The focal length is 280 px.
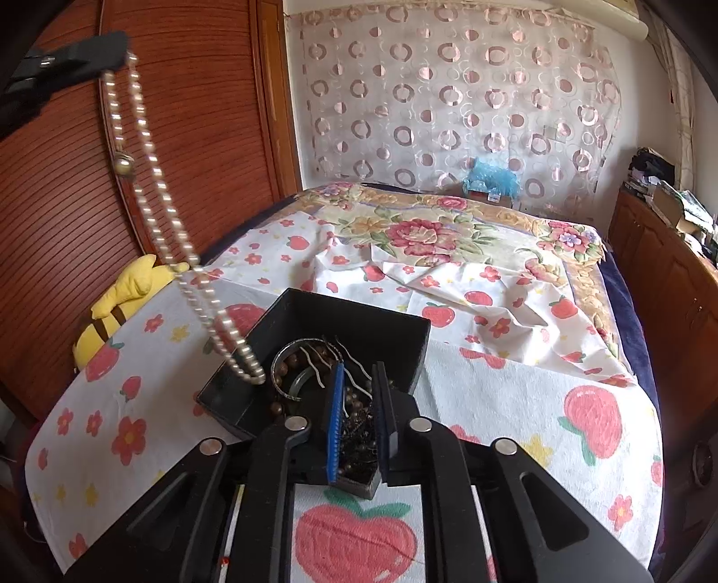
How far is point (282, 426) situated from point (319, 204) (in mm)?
1180

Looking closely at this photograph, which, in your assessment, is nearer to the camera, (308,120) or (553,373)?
(553,373)

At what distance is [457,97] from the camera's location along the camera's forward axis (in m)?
1.333

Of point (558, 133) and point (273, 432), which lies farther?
point (558, 133)

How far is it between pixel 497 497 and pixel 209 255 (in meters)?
1.012

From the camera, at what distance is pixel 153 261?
22.07 inches

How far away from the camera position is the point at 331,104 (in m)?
1.664

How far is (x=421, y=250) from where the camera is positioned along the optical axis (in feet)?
2.949

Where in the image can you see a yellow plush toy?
[121,301]

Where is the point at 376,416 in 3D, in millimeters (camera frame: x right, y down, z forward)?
(6, 39, 90)

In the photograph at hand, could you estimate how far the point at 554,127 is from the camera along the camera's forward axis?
1.146m

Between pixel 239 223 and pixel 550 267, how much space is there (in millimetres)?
1229

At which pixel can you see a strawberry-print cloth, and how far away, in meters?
(539, 404), 0.188 meters

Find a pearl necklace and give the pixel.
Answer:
(175, 224)

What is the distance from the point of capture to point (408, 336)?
20.4 centimetres

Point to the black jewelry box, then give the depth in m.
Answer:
(359, 328), 0.222 m

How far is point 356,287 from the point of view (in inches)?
28.96

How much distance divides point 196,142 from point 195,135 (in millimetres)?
29

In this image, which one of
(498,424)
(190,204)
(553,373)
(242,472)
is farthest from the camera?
(190,204)

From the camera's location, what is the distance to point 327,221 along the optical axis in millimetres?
1061

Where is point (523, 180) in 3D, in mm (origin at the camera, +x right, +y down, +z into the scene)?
(1121, -823, 1491)
